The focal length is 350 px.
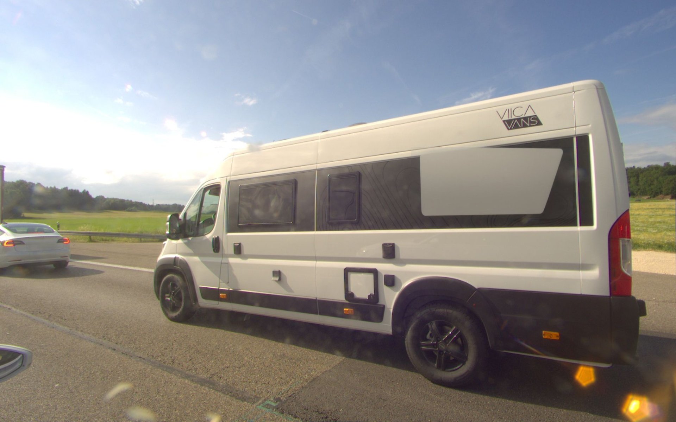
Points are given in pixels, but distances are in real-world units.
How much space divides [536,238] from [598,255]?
1.31ft

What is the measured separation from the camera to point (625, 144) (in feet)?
8.11

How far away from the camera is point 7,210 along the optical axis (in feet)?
54.0

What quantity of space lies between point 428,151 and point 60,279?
9.92 meters

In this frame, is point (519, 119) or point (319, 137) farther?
point (319, 137)

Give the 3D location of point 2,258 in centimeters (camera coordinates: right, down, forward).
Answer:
(-936, 111, 962)

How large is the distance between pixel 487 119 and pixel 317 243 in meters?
2.04

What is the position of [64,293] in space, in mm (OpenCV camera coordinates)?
(-5644, 1511, 7124)

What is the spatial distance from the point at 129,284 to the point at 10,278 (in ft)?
11.9

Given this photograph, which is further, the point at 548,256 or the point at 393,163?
the point at 393,163

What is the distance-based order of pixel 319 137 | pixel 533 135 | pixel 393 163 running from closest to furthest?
pixel 533 135
pixel 393 163
pixel 319 137

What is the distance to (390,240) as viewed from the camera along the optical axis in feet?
10.9

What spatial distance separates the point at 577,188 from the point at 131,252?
58.1ft

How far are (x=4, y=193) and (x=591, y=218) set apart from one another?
22454 millimetres

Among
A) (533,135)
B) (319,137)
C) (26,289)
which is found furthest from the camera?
(26,289)

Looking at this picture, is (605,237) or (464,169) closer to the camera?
(605,237)

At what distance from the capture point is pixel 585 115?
8.57 ft

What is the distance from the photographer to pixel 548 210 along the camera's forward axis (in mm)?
2658

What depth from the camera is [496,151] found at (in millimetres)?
2881

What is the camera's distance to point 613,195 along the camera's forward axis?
2478mm

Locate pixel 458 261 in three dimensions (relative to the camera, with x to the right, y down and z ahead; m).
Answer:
(1.04, 0.37, 2.99)

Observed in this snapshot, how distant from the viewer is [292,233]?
397 cm

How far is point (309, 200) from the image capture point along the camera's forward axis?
12.9ft
